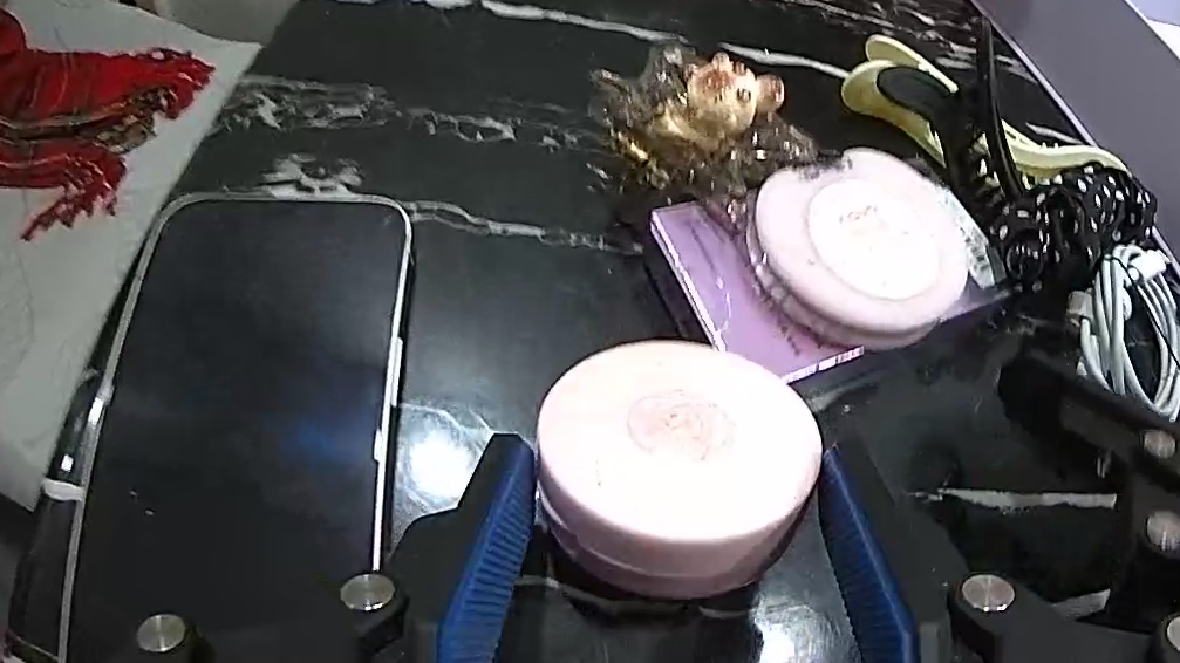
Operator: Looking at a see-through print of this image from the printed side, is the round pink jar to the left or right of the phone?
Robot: right
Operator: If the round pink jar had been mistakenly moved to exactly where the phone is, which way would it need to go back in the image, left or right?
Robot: right
